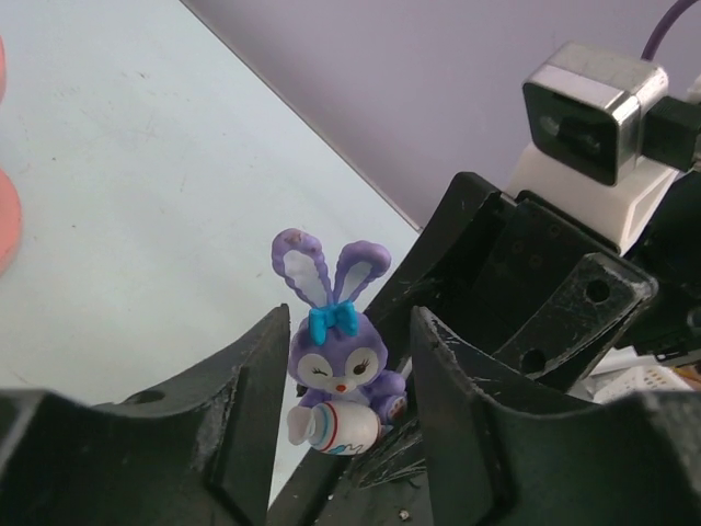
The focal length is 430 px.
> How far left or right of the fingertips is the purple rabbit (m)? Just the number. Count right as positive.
-0.004
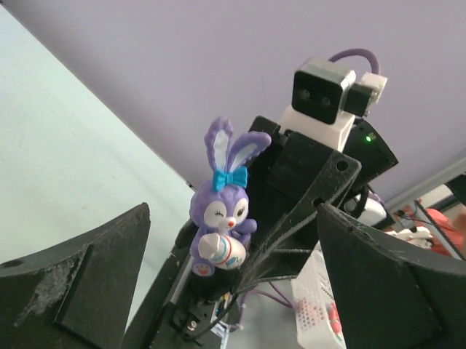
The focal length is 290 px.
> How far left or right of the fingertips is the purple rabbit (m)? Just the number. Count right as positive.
-0.007
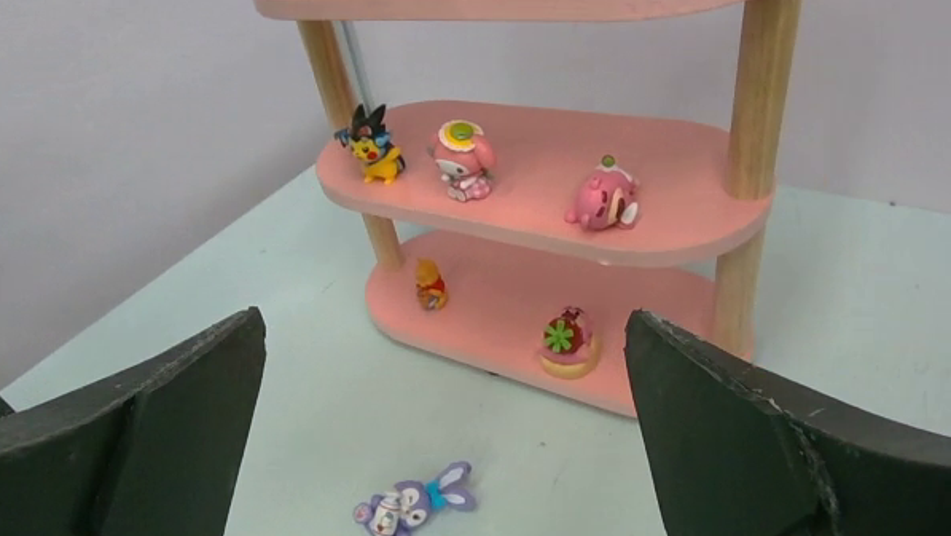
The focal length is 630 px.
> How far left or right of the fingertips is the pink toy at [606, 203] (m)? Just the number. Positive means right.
0.103
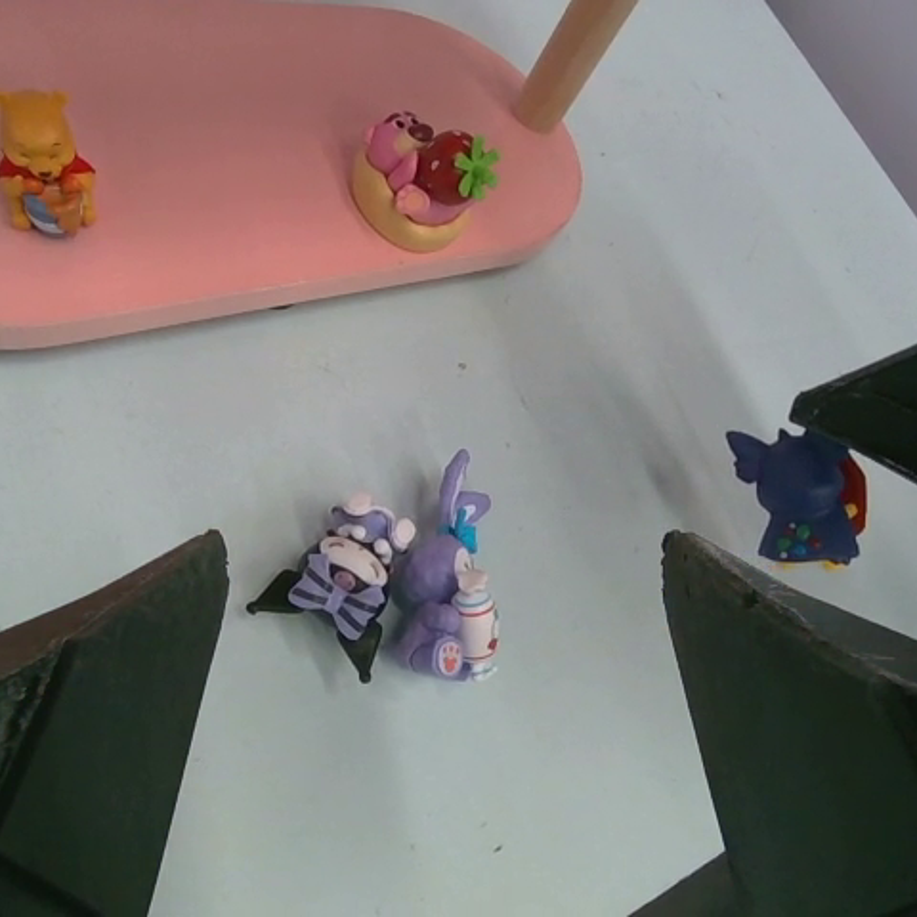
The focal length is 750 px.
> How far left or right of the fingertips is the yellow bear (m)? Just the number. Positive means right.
-0.138
